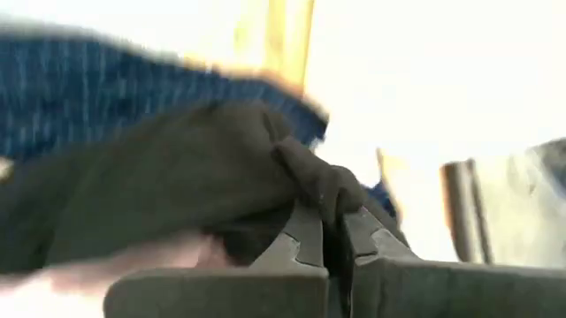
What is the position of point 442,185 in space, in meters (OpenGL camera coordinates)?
(0.266, -0.043, -0.488)

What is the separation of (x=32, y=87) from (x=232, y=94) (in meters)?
0.176

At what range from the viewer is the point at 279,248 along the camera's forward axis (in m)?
0.066

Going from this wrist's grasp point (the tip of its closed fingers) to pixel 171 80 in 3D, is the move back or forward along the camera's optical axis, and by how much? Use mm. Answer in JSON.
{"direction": "forward", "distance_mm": 184}

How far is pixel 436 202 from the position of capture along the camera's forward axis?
47.1 centimetres

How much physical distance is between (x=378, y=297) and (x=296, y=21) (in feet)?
1.601

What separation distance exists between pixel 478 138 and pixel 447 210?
161mm

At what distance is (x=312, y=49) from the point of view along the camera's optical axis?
0.441 m

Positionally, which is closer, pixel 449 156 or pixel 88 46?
pixel 88 46

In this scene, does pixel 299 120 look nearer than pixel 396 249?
No

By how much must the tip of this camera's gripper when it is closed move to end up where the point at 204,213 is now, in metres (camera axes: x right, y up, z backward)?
(-0.044, -0.003, -0.009)

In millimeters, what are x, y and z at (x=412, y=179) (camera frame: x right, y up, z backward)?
(204, -31, -465)

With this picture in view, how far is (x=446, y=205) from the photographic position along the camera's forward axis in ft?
1.567

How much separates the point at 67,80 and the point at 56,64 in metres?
0.016

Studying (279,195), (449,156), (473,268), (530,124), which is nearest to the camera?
(473,268)

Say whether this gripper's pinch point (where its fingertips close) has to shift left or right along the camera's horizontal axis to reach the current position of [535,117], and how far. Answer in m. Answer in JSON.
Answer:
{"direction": "right", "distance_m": 0.254}

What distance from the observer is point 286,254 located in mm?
63

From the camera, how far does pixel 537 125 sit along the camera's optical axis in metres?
0.314

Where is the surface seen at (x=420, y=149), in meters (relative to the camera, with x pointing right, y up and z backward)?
(0.198, 0.017, -0.423)

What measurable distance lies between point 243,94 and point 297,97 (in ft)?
0.233

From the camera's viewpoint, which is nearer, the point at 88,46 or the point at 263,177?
the point at 263,177

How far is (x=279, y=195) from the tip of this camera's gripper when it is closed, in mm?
15

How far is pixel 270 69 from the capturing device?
418mm

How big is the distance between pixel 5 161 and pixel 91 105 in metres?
0.084

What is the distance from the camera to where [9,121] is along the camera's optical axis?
24.6 centimetres

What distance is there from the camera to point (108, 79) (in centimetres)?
27.0

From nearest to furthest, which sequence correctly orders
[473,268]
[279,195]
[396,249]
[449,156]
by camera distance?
1. [473,268]
2. [396,249]
3. [279,195]
4. [449,156]
